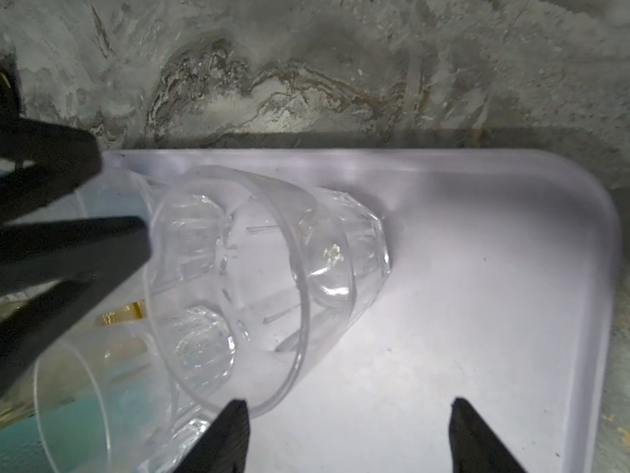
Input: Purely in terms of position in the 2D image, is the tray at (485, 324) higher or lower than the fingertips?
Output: higher
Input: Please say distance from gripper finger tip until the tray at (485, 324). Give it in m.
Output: approximately 0.093m
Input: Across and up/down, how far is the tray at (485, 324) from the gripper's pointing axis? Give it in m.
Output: right by 0.063m, down by 0.024m
